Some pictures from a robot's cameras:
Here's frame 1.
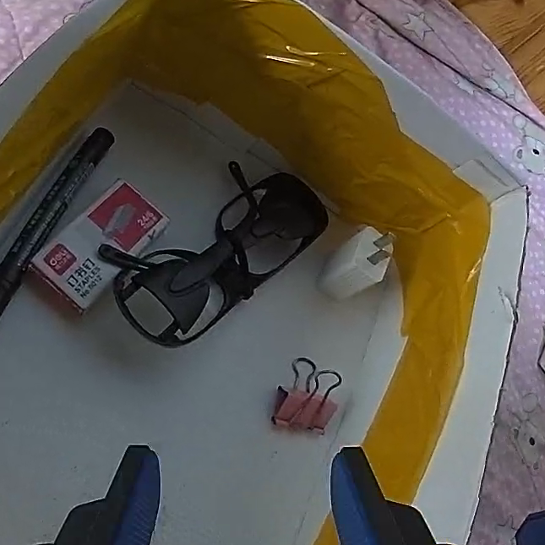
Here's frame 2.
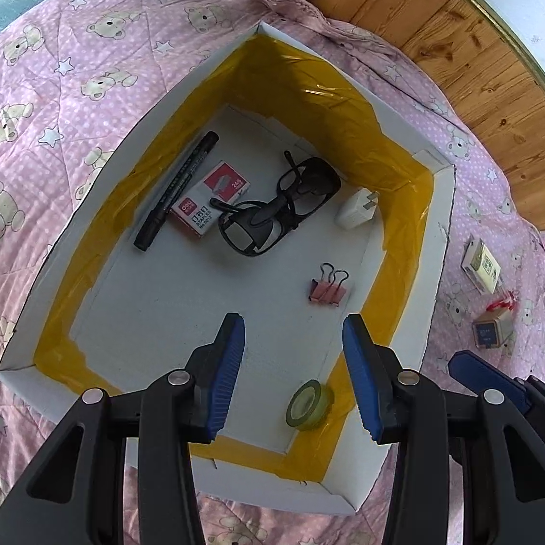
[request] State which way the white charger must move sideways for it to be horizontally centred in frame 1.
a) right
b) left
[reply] b) left
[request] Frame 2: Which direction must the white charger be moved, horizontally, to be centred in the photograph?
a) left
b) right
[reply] a) left
